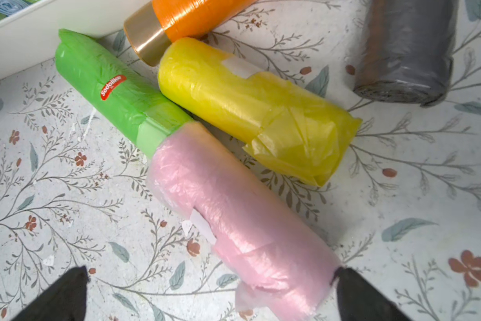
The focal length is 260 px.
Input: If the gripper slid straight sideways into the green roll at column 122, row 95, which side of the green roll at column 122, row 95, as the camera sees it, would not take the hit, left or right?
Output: left
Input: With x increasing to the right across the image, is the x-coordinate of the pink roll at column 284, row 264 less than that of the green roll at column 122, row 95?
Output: no
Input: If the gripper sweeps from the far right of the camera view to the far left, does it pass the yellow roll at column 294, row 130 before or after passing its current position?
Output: before
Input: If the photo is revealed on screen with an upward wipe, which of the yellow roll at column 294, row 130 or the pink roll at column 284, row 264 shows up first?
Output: the pink roll
